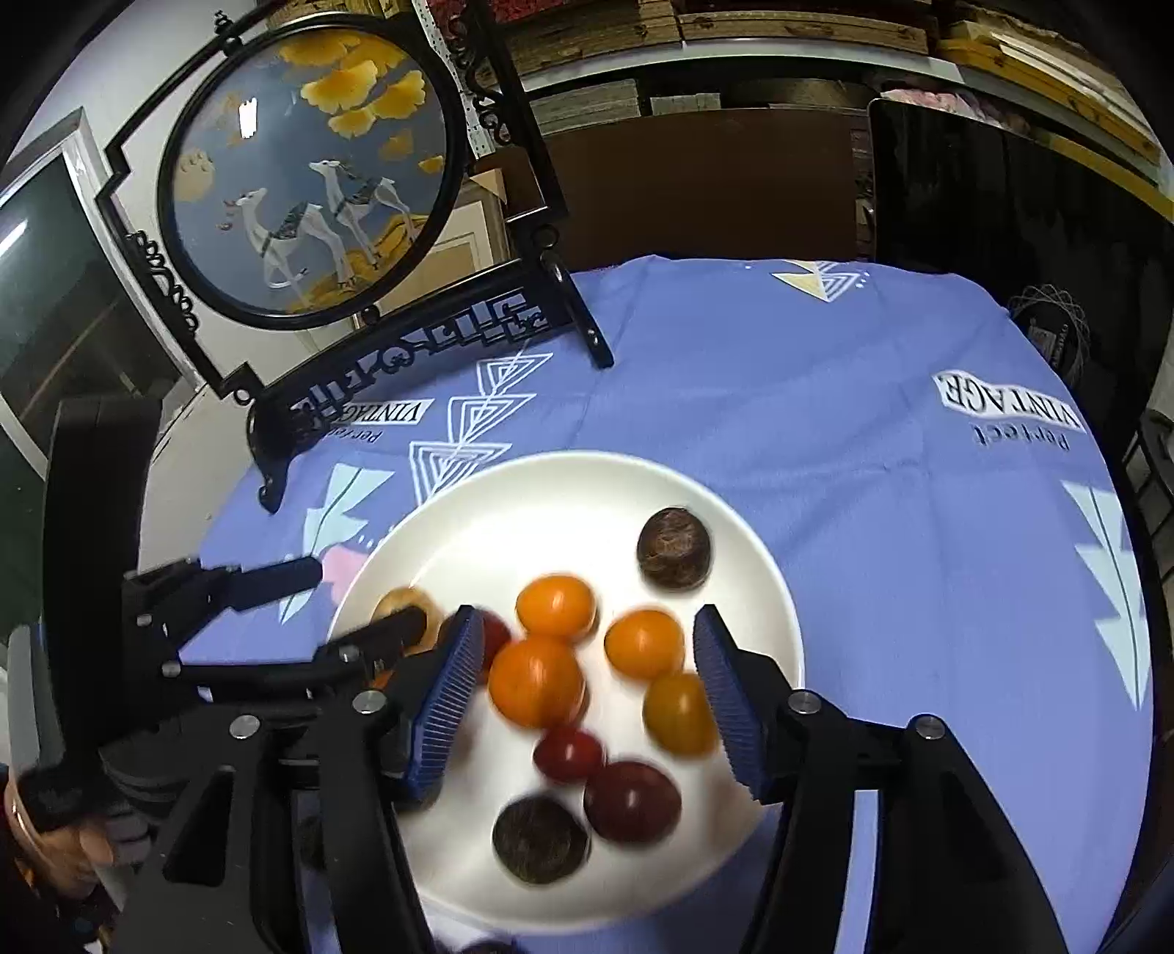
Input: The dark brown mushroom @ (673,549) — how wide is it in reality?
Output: 3.7 centimeters
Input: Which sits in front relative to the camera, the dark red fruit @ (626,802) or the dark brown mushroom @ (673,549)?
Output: the dark red fruit
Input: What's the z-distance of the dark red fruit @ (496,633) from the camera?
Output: 21.2 centimeters
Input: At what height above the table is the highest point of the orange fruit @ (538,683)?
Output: 4.2 centimeters
